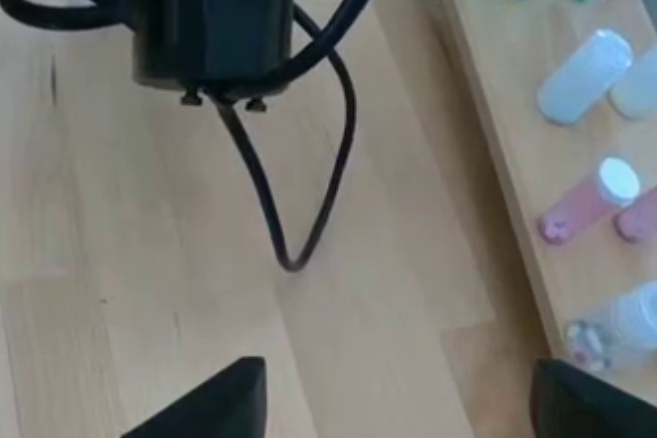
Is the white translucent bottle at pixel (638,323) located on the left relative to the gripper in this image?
No
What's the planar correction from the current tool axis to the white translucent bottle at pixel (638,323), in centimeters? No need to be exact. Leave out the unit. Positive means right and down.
[14, 9]
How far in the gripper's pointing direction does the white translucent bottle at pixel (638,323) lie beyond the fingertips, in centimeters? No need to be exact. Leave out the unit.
20
